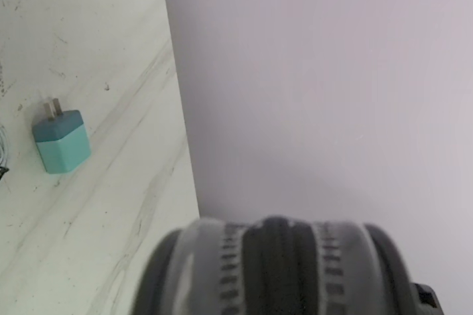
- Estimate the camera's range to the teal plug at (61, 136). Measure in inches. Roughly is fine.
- approx. 16 inches
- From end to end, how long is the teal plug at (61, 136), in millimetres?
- approx. 63 millimetres
